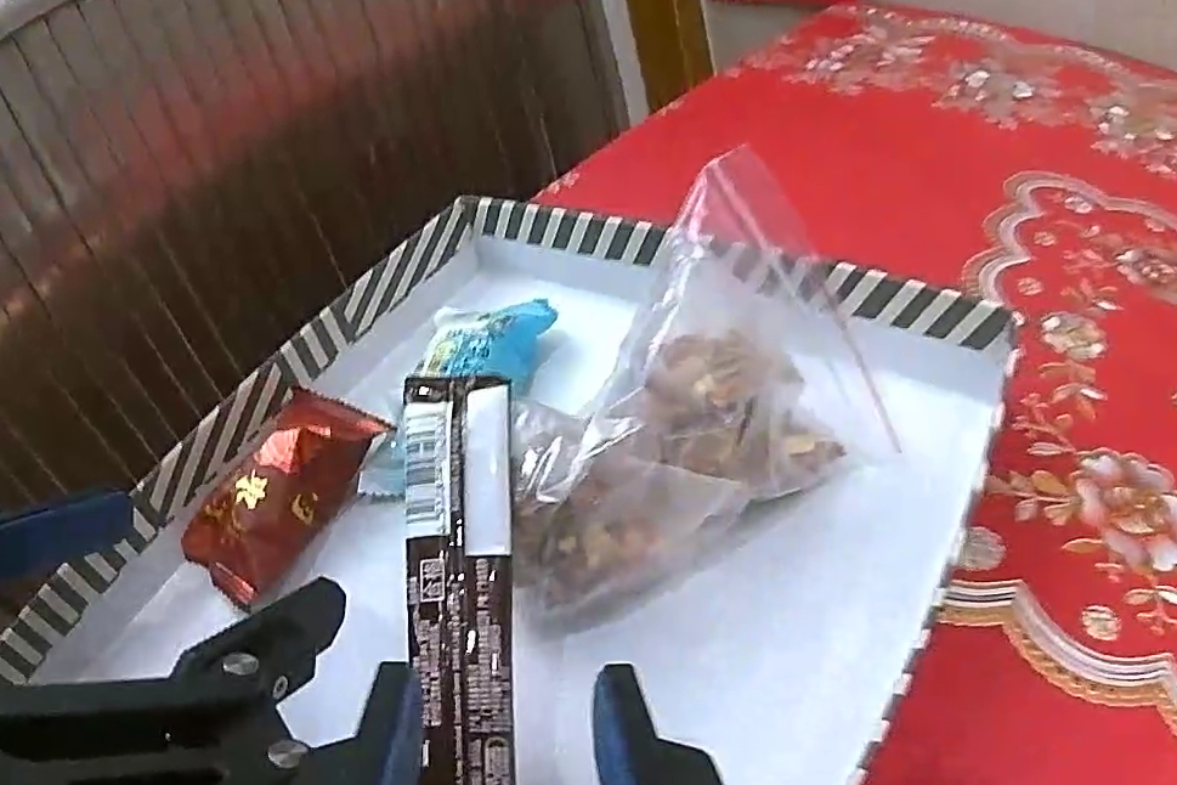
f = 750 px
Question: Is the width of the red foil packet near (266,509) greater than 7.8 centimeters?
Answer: no

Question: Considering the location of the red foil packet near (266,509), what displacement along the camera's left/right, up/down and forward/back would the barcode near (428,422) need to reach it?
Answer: 5.5 centimeters to the left / 2.2 centimeters down / 4.4 centimeters forward

